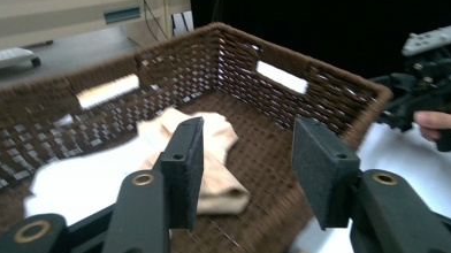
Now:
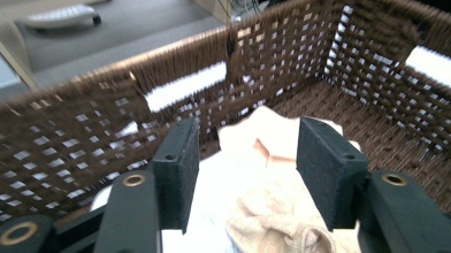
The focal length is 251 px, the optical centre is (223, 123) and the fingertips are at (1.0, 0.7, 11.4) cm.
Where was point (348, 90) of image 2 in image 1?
[234, 95]
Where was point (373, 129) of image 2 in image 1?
[249, 118]
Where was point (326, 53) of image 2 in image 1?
[216, 70]
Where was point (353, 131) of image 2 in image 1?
[236, 120]
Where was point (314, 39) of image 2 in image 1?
[203, 60]
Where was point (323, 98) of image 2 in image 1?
[217, 101]
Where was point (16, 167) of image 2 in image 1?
out of view
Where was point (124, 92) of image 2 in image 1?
[61, 91]
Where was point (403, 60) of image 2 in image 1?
[254, 69]
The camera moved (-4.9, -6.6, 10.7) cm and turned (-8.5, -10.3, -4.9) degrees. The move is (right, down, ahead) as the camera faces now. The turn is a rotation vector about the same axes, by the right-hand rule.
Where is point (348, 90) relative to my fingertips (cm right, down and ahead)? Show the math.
In image 1: (234, 95)
Lens distortion: small
With the camera's turn undone = (234, 95) rotated by (8.5, 10.3, 4.9) degrees = (285, 58)
Parallax in x = 285 - 348 = -63 px
Pixels from centre = 285 - 223 = 62 px
Depth = (focal length * move right - pixels from centre * move ahead) / parallax = (251 * (-4.9) - 62 * 10.7) / (-63) = (-1229.9 - 663.4) / (-63) = -1893.3 / (-63) = 30.1 cm
Right of the camera = (x - centre x) * depth / focal length = (348 - 223) * 30.1 / 251 = 15.0 cm
Down from the camera = (y - centre y) * depth / focal length = (90 - 123) * 30.1 / 251 = -4.0 cm
From the fingertips = (right, down, depth) - fingertips = (15.0, -4.0, 30.1) - (1.0, 0.7, 11.4) = (14.0, -4.7, 18.7) cm
Would closing now pinch that exact spot? no
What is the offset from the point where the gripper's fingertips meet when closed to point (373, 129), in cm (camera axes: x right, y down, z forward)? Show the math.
In image 1: (249, 118)
Lens distortion: small
With the camera's turn undone = (249, 118) rotated by (8.5, 10.3, 4.9) degrees = (299, 84)
Parallax in x = 299 - 373 = -74 px
Pixels from centre = 299 - 223 = 76 px
Depth = (focal length * move right - pixels from centre * move ahead) / parallax = (251 * (-4.9) - 76 * 10.7) / (-74) = (-1229.9 - 813.2) / (-74) = -2043.1 / (-74) = 27.6 cm
Right of the camera = (x - centre x) * depth / focal length = (373 - 223) * 27.6 / 251 = 16.5 cm
Down from the camera = (y - centre y) * depth / focal length = (129 - 123) * 27.6 / 251 = 0.7 cm
From the fingertips = (right, down, depth) - fingertips = (16.5, 0.7, 27.6) - (1.0, 0.7, 11.4) = (15.5, 0.0, 16.2) cm
Would closing now pinch that exact spot? no
